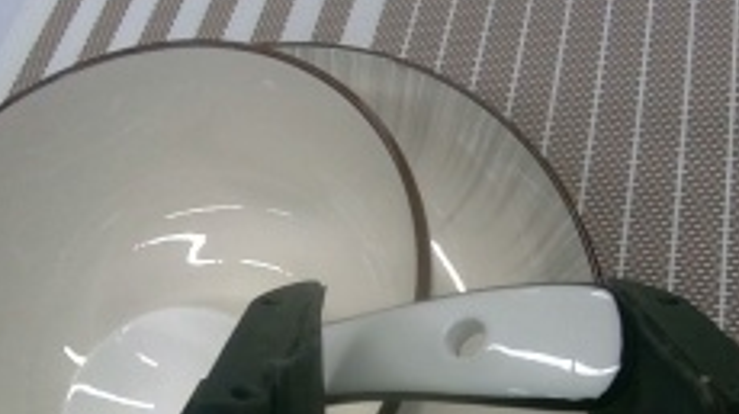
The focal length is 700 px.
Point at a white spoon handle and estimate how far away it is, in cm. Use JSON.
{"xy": [506, 341], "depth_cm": 9.1}
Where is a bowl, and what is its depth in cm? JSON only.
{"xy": [184, 181], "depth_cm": 16.7}
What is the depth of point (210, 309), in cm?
17.3
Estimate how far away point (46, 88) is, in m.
0.15
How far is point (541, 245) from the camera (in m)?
0.17
